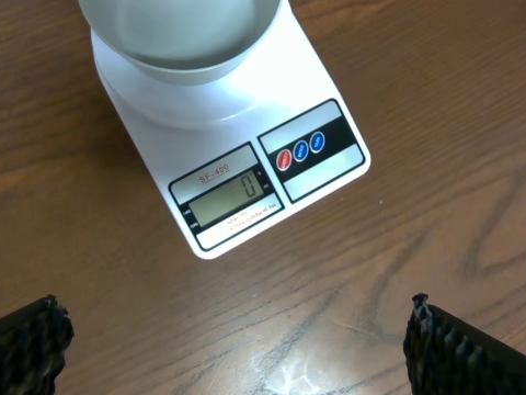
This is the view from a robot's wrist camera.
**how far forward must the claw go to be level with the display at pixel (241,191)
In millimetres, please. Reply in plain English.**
Counting only the direction the gripper points, the display at pixel (241,191) is ahead of the jaw tips by 163 millimetres.

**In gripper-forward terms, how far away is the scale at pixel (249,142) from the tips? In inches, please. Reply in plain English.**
Along where the gripper points, the separation between its tips and the scale at pixel (249,142) is 7.1 inches.

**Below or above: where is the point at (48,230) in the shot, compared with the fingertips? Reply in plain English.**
In the shot, the point at (48,230) is above the fingertips.

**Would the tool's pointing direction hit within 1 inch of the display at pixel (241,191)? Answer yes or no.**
No

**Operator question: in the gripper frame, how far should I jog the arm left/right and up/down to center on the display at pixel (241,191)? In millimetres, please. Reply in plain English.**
Aligning the claw with the display at pixel (241,191) in the gripper's frame takes 1 millimetre to the right and 37 millimetres down.

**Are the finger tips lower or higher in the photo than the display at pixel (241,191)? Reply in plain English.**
The finger tips are lower in the photo.

